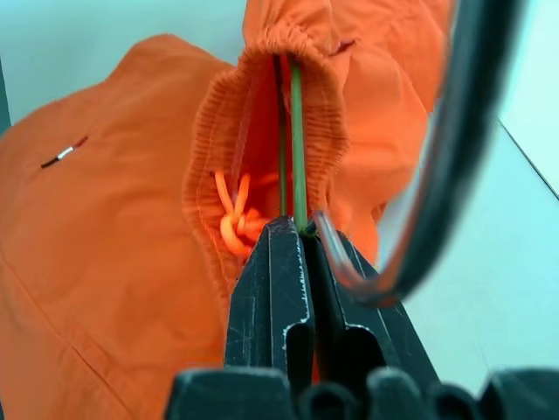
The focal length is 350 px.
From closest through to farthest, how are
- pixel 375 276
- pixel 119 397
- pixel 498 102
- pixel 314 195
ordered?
pixel 498 102, pixel 375 276, pixel 314 195, pixel 119 397

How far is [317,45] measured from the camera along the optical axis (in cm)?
11.5

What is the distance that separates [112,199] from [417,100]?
214 mm

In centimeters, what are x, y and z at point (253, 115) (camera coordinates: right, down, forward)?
(-0.8, -3.3, 12.2)

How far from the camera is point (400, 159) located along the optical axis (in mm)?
188

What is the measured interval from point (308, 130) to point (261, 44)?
3.1 cm

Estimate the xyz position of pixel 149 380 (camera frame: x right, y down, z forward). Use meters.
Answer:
(-0.067, 0.091, 0.182)

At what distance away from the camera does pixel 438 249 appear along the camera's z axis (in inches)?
2.61

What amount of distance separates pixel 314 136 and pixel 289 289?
2.54 inches

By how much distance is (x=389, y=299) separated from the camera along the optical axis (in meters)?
0.066

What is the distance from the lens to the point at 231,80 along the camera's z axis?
0.365 ft

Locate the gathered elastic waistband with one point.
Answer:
(263, 105)

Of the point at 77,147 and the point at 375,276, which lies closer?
the point at 375,276

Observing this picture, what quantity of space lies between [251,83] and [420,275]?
7.8cm

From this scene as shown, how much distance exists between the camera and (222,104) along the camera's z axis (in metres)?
0.115

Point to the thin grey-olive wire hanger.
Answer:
(297, 131)

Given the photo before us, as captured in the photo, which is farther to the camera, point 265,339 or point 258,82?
point 258,82

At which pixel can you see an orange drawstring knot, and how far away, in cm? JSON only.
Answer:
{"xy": [234, 214], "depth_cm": 11.8}

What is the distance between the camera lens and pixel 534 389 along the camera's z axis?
0.045m

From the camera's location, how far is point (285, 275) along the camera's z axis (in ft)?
0.223
